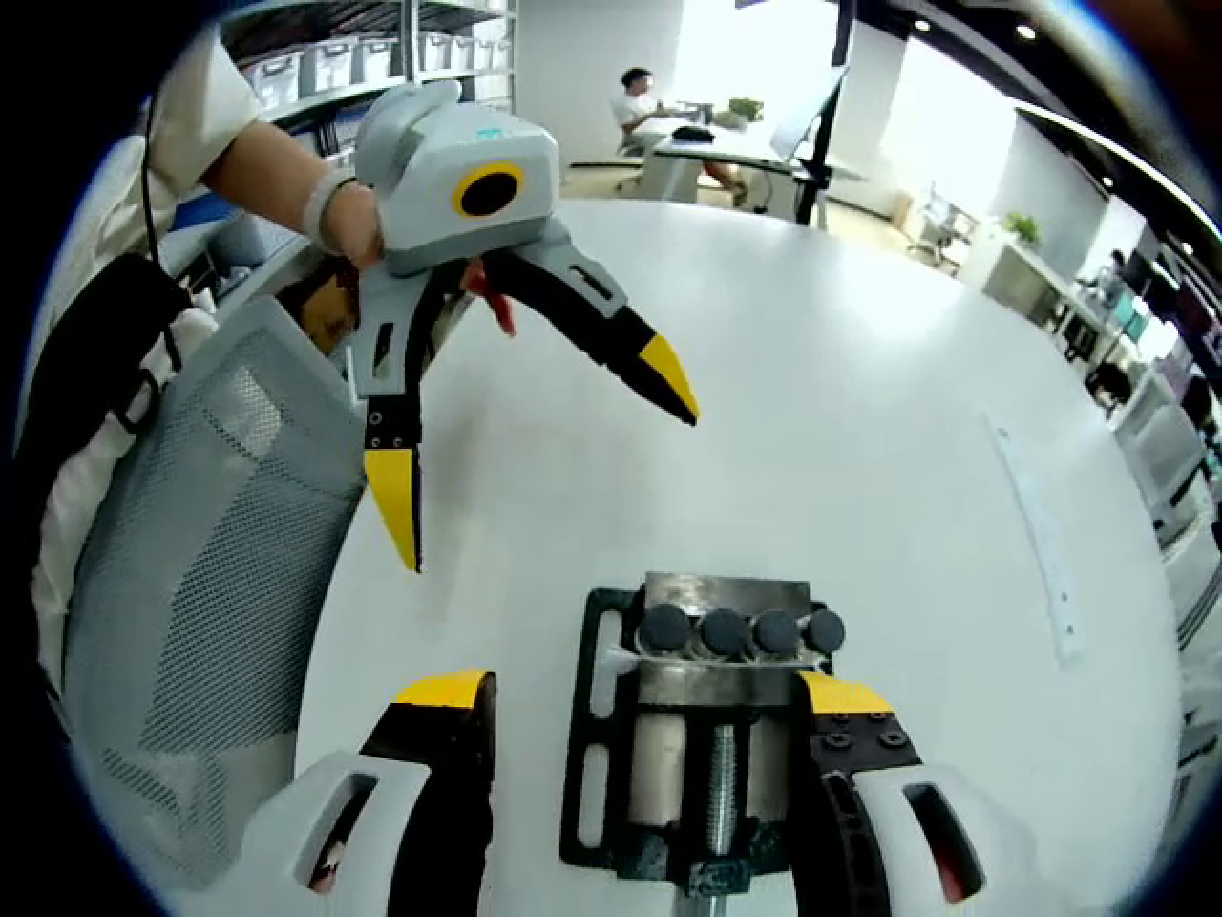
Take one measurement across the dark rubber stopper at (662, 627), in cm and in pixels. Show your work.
Physical size ≈ 1.9 cm
Edge pixels: (640, 627), (690, 627)
Size in the image = 690 - 640 = 50 px
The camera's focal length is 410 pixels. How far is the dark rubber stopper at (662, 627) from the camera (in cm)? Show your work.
Depth = focal length × physical size / size in the image = 410 × 1.9 / 50 = 15.6 cm
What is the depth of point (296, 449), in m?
0.227
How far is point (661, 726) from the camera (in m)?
0.157
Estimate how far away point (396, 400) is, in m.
0.141
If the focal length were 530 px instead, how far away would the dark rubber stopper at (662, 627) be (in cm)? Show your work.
Depth = focal length × physical size / size in the image = 530 × 1.9 / 50 = 20.1 cm
